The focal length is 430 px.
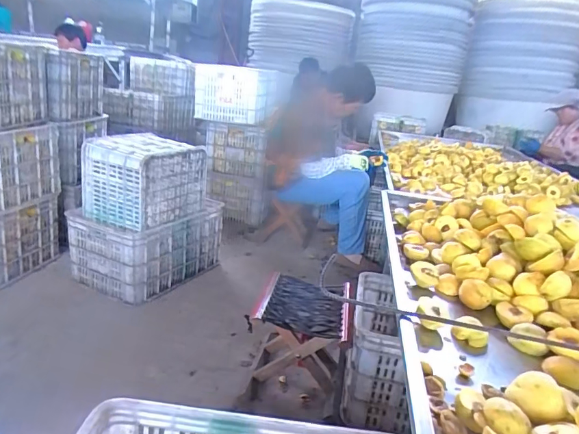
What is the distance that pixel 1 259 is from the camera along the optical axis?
1.477 m

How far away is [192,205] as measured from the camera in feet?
5.504

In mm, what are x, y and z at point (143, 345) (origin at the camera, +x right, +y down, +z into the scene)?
(-437, 384, 1288)

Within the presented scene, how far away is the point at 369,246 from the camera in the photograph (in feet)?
6.801

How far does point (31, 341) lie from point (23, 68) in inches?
36.24

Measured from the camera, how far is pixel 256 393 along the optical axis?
1.228 meters

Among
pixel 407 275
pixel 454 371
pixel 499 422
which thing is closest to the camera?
pixel 499 422

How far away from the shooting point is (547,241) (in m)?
0.974

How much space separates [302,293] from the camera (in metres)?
1.238

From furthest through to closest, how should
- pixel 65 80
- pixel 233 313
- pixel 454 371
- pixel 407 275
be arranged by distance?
pixel 65 80, pixel 233 313, pixel 407 275, pixel 454 371

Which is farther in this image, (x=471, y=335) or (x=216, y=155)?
(x=216, y=155)

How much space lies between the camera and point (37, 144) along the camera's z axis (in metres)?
1.532

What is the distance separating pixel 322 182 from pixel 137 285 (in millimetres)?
925

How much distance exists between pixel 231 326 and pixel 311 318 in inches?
16.33

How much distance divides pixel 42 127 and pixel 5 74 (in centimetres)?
21.5

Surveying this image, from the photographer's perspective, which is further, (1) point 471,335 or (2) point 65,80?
(2) point 65,80

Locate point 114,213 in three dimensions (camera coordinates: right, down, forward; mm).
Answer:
(-611, -11, 1506)

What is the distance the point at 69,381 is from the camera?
1169 mm

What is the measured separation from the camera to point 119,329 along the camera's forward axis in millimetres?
1345

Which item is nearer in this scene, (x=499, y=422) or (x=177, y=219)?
(x=499, y=422)

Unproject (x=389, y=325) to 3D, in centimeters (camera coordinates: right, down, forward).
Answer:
(31.4, 34.2, 136.0)

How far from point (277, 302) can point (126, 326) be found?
54.4 centimetres

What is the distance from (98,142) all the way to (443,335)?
1.244m
